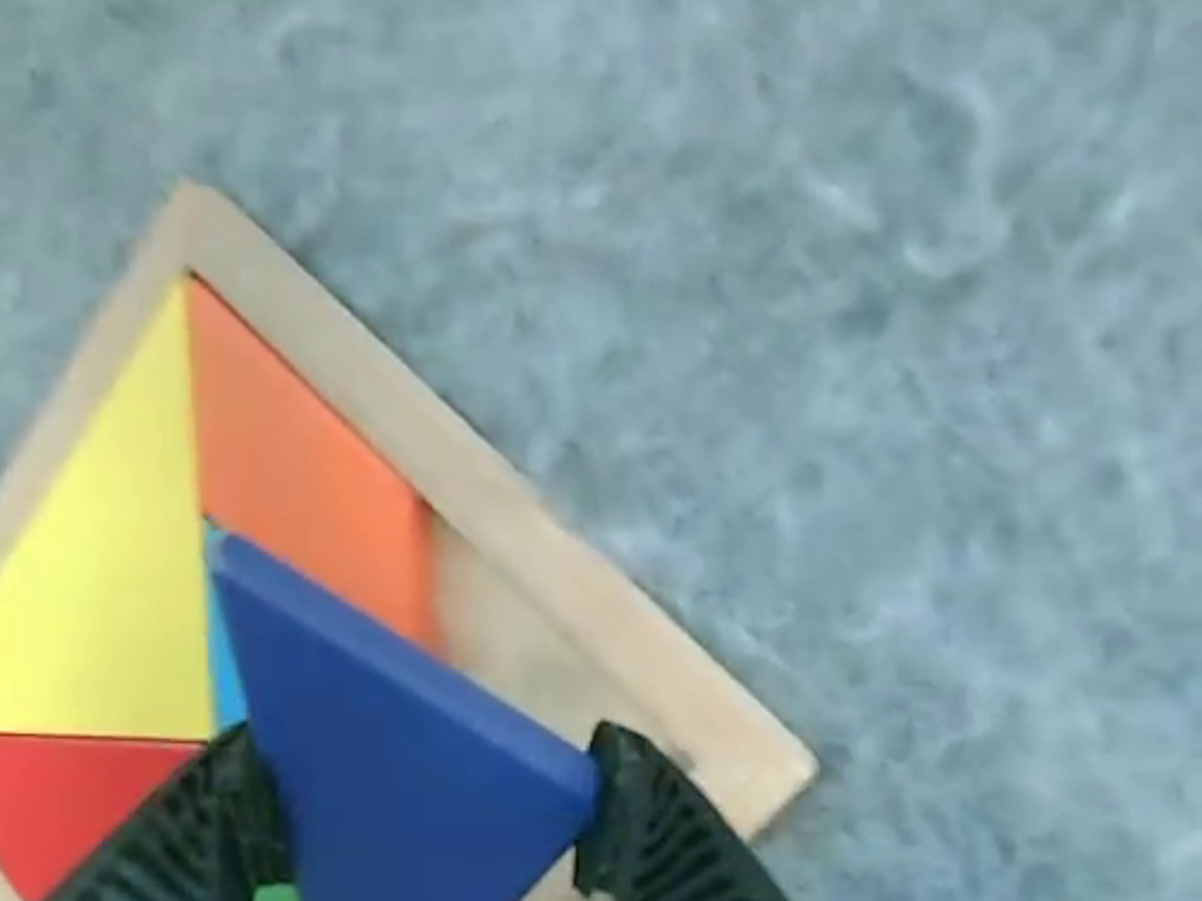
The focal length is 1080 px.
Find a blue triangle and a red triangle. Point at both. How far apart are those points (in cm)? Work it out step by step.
Blue triangle: pixel (433, 799), depth ≈ 11.3 cm
Red triangle: pixel (41, 799), depth ≈ 17.7 cm
Gap in the image plane ≈ 6.8 cm
Depth gap = 17.7 - 11.3 = 6.4 cm
Straight-line distance = √(gap in the image plane² + depth gap²) = √(6.8² + 6.4²) = 9.3 cm
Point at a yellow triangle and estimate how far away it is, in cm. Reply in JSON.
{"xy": [84, 641], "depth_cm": 17.2}
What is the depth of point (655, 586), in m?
0.14
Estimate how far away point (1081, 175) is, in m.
0.12
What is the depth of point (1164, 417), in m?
0.11
